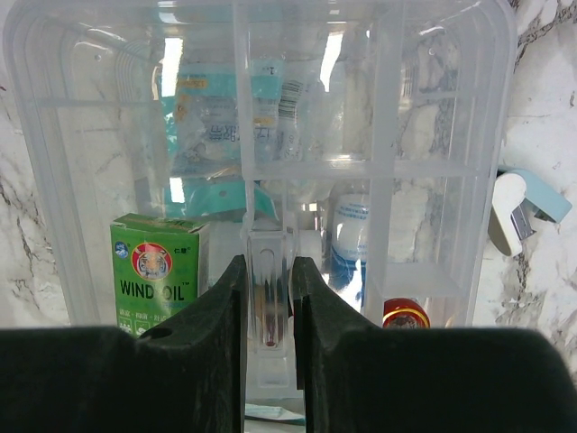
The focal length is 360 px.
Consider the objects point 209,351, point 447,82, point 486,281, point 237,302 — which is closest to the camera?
point 209,351

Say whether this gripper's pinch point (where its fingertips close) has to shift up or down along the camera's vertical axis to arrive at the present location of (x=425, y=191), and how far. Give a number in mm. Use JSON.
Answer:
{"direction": "up", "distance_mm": 38}

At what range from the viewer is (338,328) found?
7.4cm

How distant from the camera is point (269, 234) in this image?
13.3 cm

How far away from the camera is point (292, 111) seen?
0.213 m

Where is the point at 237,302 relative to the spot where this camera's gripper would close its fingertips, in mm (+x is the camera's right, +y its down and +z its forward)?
(-9, 7, -41)

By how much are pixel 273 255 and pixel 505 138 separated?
0.212 m

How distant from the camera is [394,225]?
0.882 ft

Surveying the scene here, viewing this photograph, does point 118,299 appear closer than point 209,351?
No

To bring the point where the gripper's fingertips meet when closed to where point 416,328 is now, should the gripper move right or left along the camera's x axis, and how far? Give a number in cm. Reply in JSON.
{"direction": "right", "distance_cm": 1.9}

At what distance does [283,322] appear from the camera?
0.147 metres

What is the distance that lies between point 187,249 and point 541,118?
26.0cm

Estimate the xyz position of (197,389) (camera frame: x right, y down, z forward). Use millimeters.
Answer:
(-16, 30, 62)

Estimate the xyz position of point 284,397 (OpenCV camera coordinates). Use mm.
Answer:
(-3, 83, 164)

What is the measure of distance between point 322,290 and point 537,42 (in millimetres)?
248

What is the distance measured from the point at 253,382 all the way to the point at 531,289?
0.820 feet

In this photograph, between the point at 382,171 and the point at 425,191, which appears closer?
the point at 382,171

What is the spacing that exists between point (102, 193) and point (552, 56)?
12.87 inches

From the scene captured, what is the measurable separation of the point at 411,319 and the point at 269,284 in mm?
71

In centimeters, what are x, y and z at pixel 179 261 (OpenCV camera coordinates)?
(-4.3, 1.7, 13.9)

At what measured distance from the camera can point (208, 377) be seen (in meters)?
0.070

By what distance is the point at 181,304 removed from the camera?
0.143 meters

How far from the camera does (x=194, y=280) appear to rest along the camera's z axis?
14.4 cm

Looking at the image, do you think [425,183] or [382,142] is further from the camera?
[425,183]

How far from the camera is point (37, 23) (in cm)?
11.3

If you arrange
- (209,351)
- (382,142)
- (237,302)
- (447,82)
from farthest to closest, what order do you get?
(447,82) → (382,142) → (237,302) → (209,351)

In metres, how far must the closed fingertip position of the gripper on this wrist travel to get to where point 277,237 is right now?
0.020
